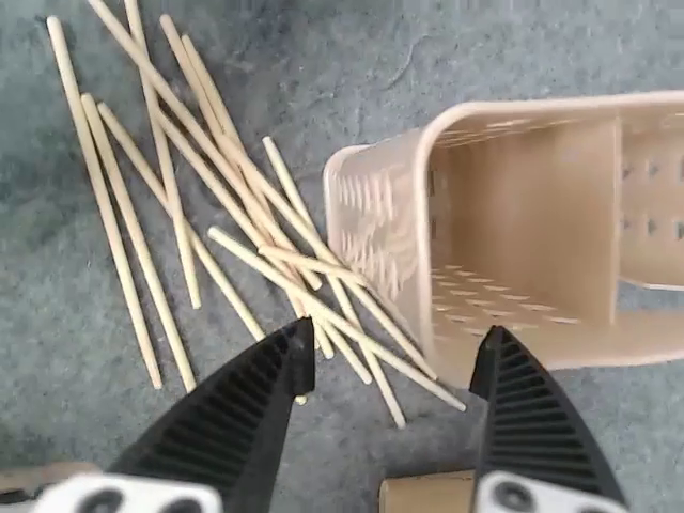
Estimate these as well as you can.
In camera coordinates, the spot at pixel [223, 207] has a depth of 26 cm.
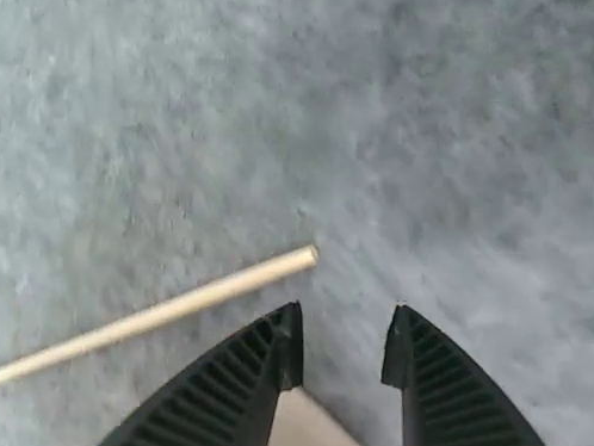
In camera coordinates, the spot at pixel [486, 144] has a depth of 14 cm.
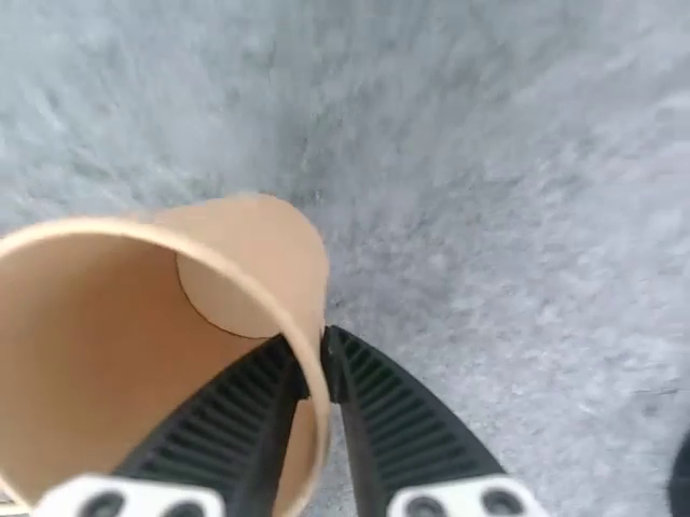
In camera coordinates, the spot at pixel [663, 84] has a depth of 21 cm.
